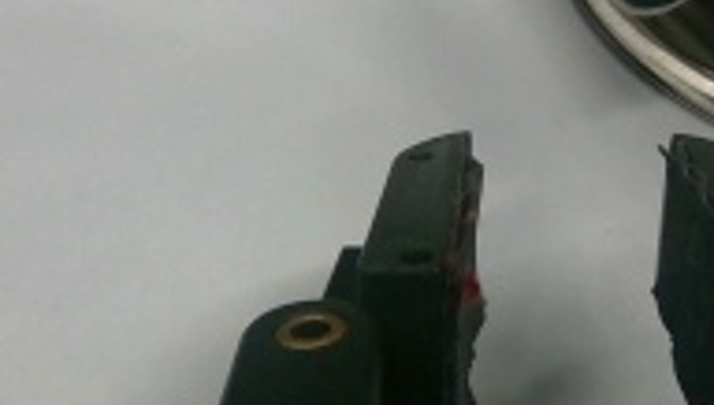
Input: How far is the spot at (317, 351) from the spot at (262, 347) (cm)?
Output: 0.5 centimeters.
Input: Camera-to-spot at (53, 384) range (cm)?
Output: 13.1 centimeters.
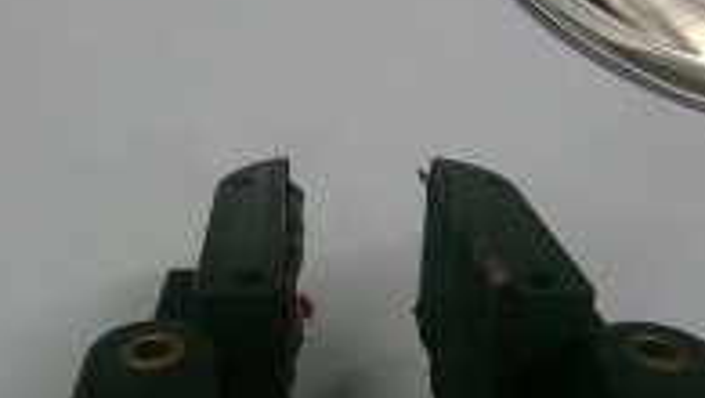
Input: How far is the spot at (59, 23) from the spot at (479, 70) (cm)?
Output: 9.3 centimeters.
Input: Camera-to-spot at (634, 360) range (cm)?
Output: 6.9 centimeters.
